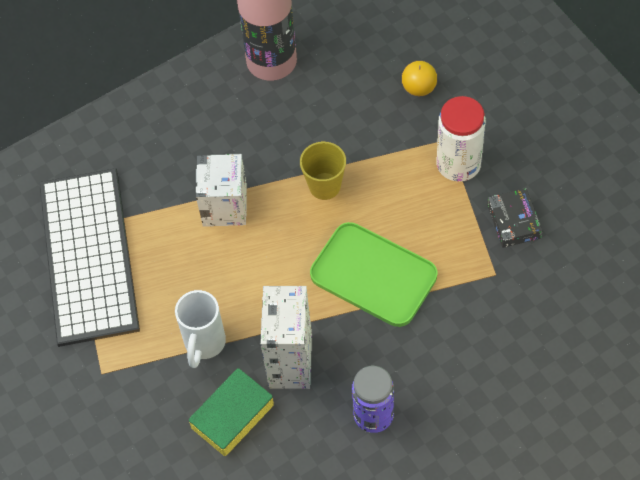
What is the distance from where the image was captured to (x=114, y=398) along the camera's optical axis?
2230 mm

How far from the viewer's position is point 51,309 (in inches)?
90.83

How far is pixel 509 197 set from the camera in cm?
233.7

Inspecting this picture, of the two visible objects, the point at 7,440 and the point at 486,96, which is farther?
the point at 486,96

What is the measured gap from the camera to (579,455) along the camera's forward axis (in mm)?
2155

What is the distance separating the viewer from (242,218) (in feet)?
7.683

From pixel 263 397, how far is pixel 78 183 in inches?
19.87

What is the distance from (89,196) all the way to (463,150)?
2.022 ft

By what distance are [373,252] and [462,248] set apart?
0.469 ft

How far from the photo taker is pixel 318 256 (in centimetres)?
231.6

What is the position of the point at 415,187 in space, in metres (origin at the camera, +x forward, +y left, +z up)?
(2.383, -0.157, 0.086)

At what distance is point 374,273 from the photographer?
2307 millimetres

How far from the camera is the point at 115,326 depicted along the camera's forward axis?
7.437 ft

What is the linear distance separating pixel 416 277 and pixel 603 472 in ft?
1.380

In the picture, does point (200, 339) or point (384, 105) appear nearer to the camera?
point (200, 339)

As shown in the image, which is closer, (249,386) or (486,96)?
(249,386)

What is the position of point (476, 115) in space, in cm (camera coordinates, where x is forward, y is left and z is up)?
(226.4, -24.5, 19.5)

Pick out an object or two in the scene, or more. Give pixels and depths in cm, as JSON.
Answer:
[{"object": "keyboard", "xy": [88, 258], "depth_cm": 232.9}, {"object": "mug", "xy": [196, 316], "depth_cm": 225.7}]
